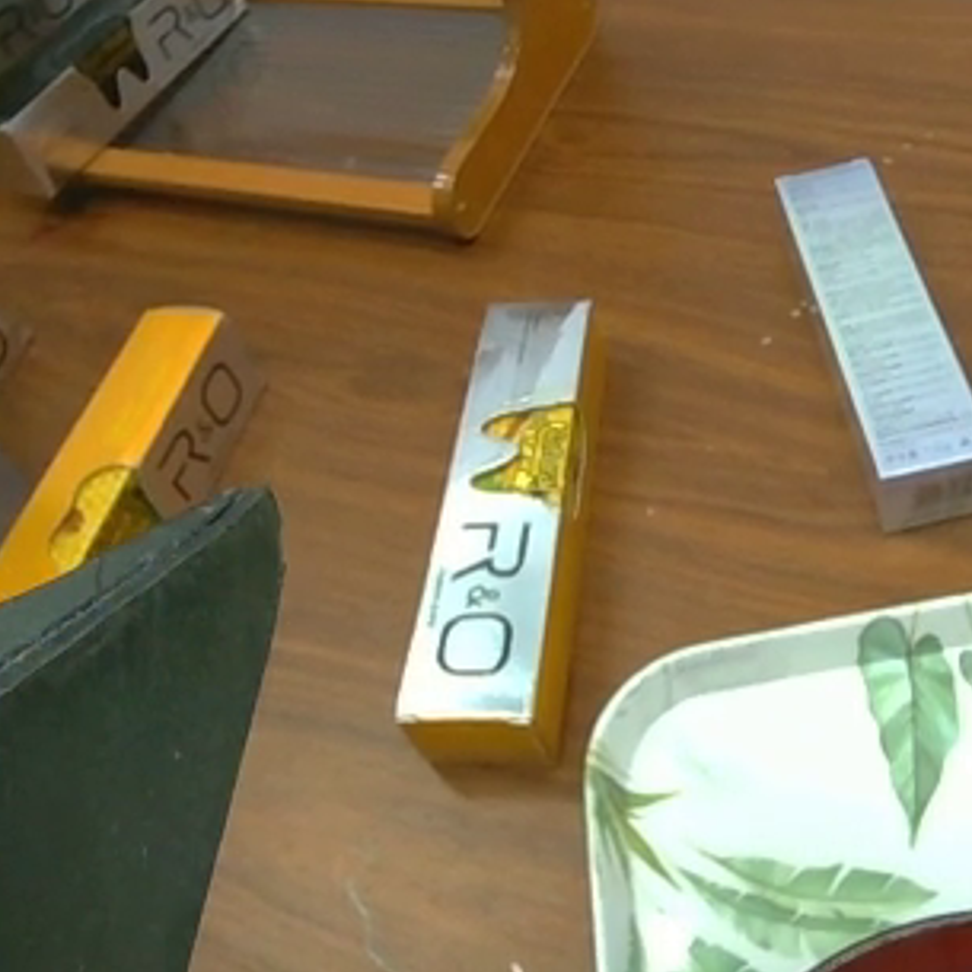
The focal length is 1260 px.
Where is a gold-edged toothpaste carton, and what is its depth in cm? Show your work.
Location: (489, 651)
Edge pixels: (442, 521), (581, 539)
Size in the image = sqrt((581 - 442)^2 + (539 - 521)^2) = 140 px
Real size: about 5.2 cm
Depth = focal length * real size / size in the image = 1260 * 5.2 / 140 = 46.8 cm
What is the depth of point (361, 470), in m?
0.539
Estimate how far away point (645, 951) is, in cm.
38.7
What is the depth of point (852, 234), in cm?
52.7
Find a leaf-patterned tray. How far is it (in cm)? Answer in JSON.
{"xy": [801, 788], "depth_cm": 41.3}
